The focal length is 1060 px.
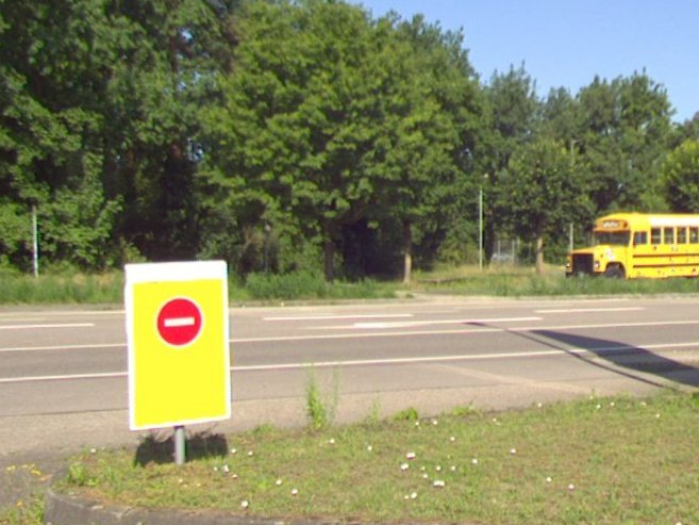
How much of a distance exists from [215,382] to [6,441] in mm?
2304

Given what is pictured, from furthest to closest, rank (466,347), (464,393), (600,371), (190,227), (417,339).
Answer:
(190,227)
(417,339)
(466,347)
(600,371)
(464,393)

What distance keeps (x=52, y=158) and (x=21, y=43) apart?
3.72 m

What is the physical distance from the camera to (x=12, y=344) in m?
15.3

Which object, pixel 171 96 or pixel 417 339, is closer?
pixel 417 339

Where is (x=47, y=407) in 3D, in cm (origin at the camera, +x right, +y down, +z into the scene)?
(-266, 126, 988)

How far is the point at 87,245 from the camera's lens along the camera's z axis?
37552 millimetres

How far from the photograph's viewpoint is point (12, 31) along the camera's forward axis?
119ft

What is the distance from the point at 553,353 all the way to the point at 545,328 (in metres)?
3.94

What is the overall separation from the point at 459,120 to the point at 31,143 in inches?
624

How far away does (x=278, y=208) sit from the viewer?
3268 cm

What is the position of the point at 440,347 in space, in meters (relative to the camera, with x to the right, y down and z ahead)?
(1.36, 1.19, 15.34)

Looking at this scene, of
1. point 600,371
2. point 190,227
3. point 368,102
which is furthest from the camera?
point 190,227

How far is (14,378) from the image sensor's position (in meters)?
11.8

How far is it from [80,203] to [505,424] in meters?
30.3

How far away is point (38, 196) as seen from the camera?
133 feet

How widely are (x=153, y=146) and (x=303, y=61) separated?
8295 mm

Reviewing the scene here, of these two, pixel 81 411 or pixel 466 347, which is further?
pixel 466 347

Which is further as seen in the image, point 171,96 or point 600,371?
point 171,96

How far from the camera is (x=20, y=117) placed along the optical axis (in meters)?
35.8

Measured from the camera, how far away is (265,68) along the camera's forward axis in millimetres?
33369

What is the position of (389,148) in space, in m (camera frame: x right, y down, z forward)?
(1.29, -3.37, 32.32)

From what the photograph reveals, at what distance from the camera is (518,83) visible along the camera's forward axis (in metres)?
75.2
